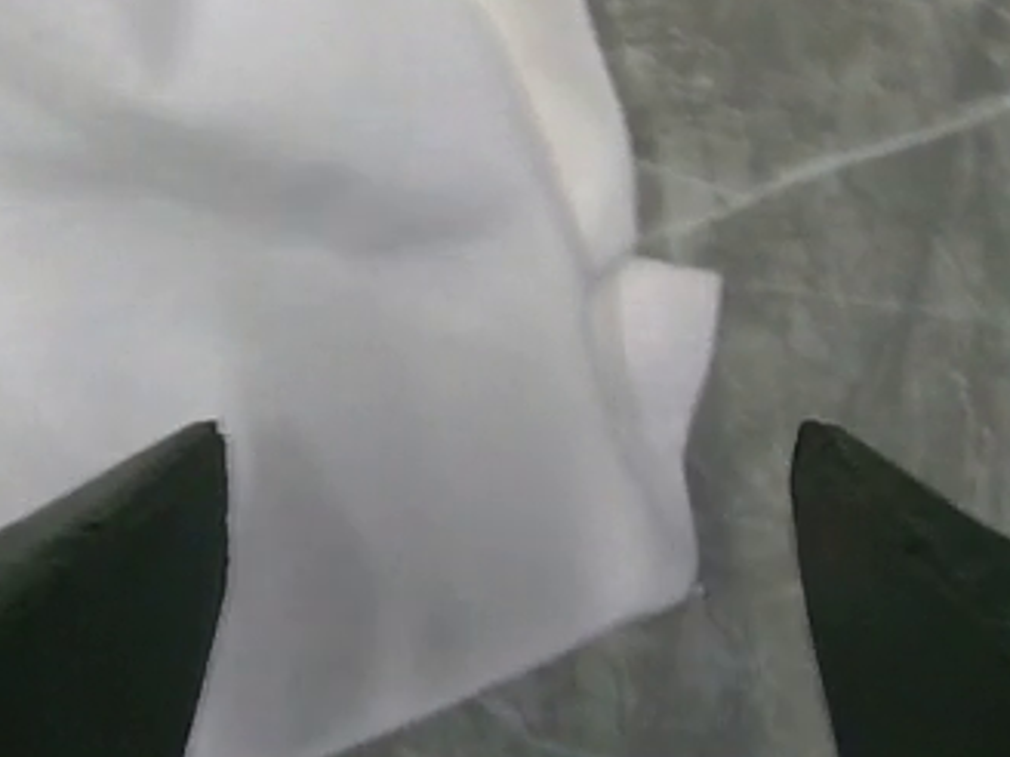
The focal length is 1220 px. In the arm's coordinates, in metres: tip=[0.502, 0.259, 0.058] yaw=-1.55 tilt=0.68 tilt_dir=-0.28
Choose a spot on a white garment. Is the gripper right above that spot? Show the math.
White garment: at (72, 60)
Where the gripper would land: (471, 382)
Gap right in the picture ≈ -0.050 m
Gap up in the picture ≈ 0.046 m
Picture right, in the arm's axes = (cos(yaw), sin(yaw)) = (cos(-1.55), sin(-1.55)) = (0.021, -1.000)
Picture up, in the arm's axes = (-sin(yaw), cos(yaw)) = (1.000, 0.021)
Move = gap right × picture right + gap up × picture up = -0.050 × (0.021, -1.000) + 0.046 × (1.000, 0.021) = (0.045, 0.051) m
New position = tip + move = (0.502, 0.259) + (0.045, 0.051) = (0.547, 0.310) m
Distance to move = √(0.045² + 0.051²) = 0.068 m
Lined up (within 0.02 m)? 0.068 ≥ 0.02, so no
